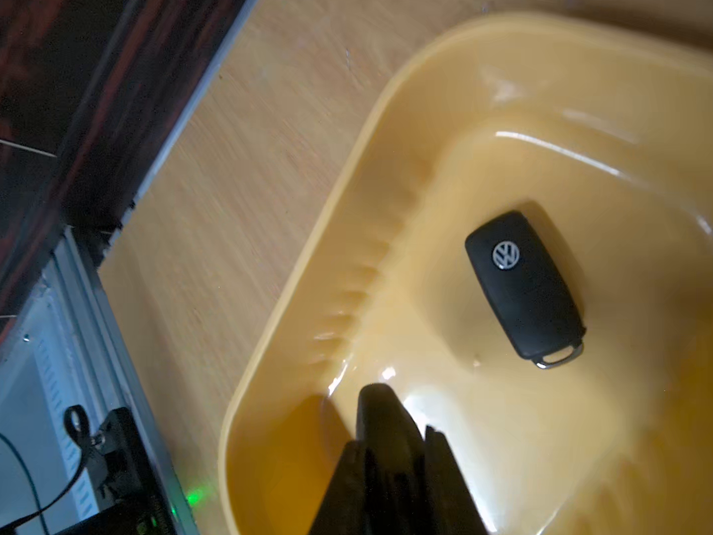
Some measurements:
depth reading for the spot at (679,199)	13.5 cm
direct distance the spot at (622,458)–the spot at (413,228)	14.4 cm
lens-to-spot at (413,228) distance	19.8 cm
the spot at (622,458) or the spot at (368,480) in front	the spot at (368,480)
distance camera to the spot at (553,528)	15.2 cm
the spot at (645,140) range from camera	14.3 cm
